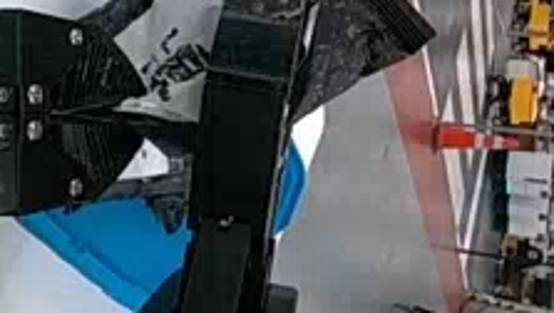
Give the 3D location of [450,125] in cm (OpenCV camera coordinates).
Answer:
(160.3, -28.9, 485.2)

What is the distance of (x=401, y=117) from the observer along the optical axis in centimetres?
393.9

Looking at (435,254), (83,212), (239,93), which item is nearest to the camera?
(239,93)

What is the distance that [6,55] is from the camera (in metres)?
0.152

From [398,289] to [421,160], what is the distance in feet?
3.537

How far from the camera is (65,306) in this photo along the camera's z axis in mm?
445

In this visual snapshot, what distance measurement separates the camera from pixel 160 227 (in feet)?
1.708

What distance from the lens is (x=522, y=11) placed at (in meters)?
6.981

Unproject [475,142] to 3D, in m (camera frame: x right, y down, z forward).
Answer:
(1.827, -0.128, 4.835)

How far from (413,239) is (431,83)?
53.64 inches

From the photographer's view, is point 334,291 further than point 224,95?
Yes

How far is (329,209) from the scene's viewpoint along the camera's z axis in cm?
299.5

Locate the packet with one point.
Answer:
(349, 3)

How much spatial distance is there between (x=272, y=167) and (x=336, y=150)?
9.307ft

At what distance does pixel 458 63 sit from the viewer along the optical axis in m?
5.332

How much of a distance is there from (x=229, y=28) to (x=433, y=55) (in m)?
4.608

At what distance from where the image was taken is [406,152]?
4163mm

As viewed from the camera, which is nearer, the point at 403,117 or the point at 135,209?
the point at 135,209
